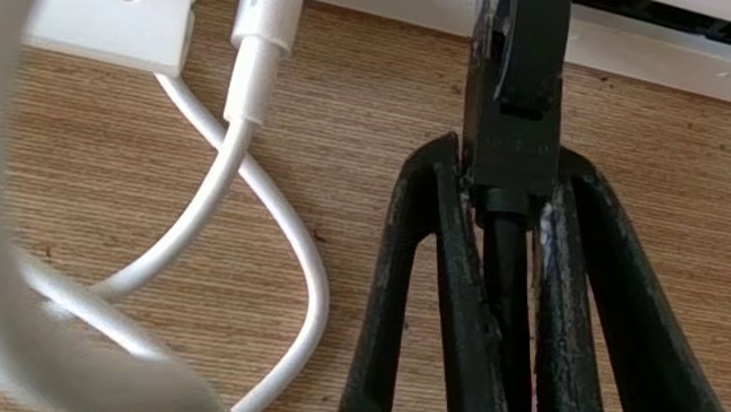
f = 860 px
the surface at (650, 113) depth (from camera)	15 cm
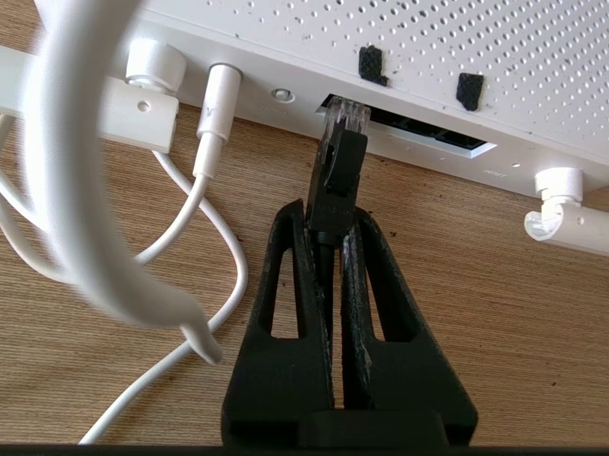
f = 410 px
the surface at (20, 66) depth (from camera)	9 cm
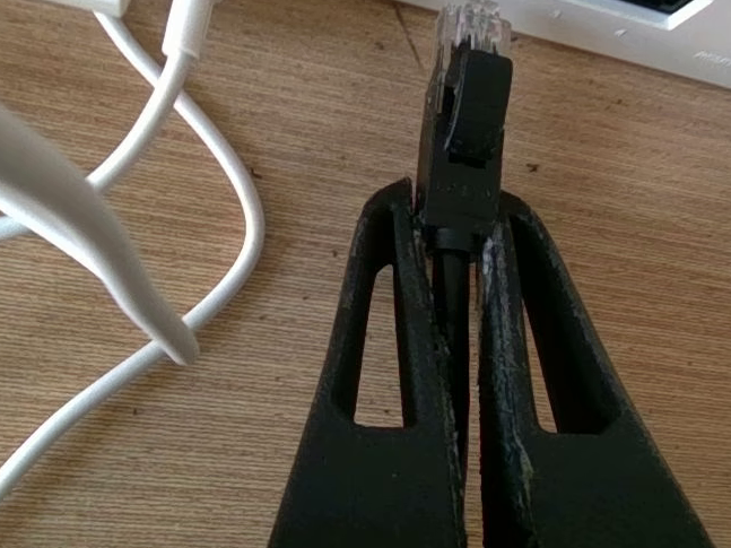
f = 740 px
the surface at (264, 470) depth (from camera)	12 cm
